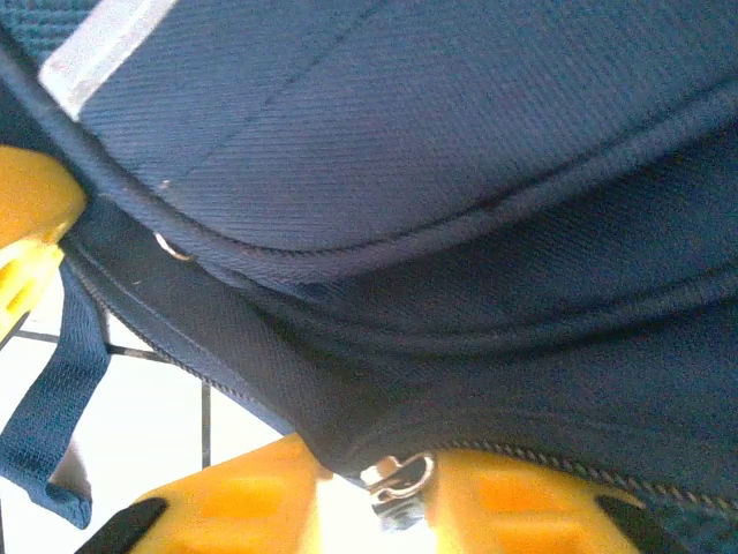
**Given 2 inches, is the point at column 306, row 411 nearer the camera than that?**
No

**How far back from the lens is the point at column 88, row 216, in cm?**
11 centimeters

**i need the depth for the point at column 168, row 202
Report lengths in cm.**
8 centimeters

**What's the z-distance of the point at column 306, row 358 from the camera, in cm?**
9 centimeters

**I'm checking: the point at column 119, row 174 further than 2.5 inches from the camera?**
Yes

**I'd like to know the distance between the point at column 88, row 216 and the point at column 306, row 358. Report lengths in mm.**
64 millimeters

